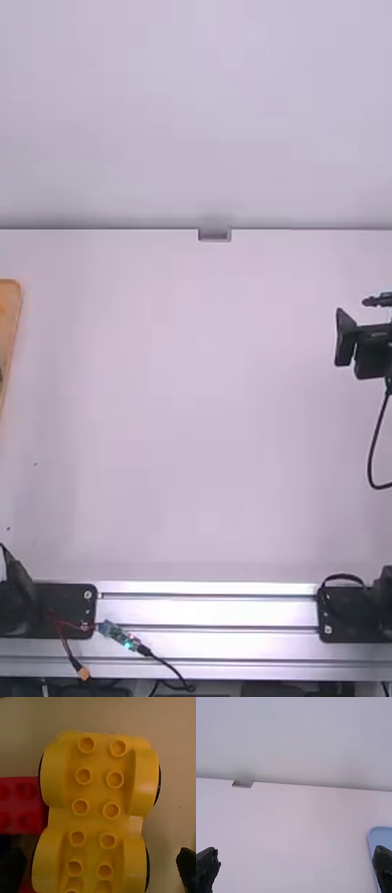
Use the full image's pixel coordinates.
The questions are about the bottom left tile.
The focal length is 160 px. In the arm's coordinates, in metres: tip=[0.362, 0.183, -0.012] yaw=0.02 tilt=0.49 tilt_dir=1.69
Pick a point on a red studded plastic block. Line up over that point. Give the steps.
Red studded plastic block: pixel (0, 806)
Spot straight below the gripper: (100, 856)
Gap right in the picture ≈ -0.053 m
Gap up in the picture ≈ 0.030 m
Picture right, in the arm's axes = (cos(yaw), sin(yaw)) = (cos(0.02), sin(0.02)) = (1.000, 0.020)
Picture up, in the arm's axes = (-sin(yaw), cos(yaw)) = (-0.020, 1.000)
Move = gap right × picture right + gap up × picture up = -0.053 × (1.000, 0.020) + 0.030 × (-0.020, 1.000) = (-0.054, 0.029) m
Goal = tip + move = (0.362, 0.183) + (-0.054, 0.029) = (0.308, 0.212) m
Length of the move = √((-0.054)² + 0.029²) = 0.061 m
Lined up before the move (within 0.02 m)? 0.061 ≥ 0.02, so no
